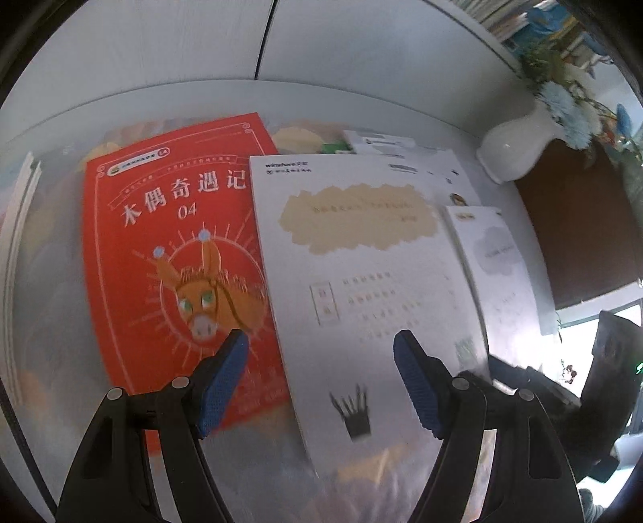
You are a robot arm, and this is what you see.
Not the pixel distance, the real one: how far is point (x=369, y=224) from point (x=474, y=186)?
Approx. 22.1 cm
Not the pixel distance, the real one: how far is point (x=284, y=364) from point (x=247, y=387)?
Approx. 2.6 cm
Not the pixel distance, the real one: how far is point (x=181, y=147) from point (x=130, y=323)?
Approx. 13.7 cm
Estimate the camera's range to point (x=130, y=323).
Approx. 11.1 cm
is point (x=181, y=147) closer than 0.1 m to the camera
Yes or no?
No
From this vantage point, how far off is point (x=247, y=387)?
Approx. 12.4 cm
